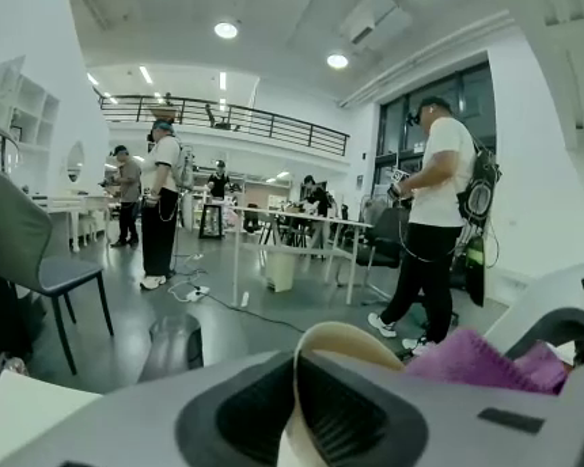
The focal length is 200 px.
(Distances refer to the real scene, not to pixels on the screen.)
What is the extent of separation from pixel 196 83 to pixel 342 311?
6.736m

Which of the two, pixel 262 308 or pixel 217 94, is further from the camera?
pixel 217 94

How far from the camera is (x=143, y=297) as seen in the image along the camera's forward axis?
4.188 ft

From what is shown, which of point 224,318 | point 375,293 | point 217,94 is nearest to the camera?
point 224,318

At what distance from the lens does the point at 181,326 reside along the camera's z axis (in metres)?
0.147

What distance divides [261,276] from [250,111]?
4905mm

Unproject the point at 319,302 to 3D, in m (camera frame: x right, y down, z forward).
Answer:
(0.242, 0.593, 1.688)

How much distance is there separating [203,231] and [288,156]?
3.005 metres

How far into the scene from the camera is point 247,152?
16.471 feet

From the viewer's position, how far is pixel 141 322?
0.999 m

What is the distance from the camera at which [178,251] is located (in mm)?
2592

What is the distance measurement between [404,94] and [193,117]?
5388mm

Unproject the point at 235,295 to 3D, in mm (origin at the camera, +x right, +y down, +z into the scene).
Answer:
(-413, 448, 1413)

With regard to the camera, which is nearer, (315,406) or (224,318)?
(315,406)

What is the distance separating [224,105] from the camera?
189.83 inches

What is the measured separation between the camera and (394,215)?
6.529 ft

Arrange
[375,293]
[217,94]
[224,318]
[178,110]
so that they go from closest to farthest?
[224,318] < [375,293] < [178,110] < [217,94]

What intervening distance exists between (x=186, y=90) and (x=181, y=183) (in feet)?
18.088

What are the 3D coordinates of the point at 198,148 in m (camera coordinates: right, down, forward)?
(-2.308, -2.149, 4.693)

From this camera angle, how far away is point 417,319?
4.855 feet

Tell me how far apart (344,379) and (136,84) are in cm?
772.3

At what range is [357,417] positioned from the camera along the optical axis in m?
0.057

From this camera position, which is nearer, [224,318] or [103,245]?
[224,318]
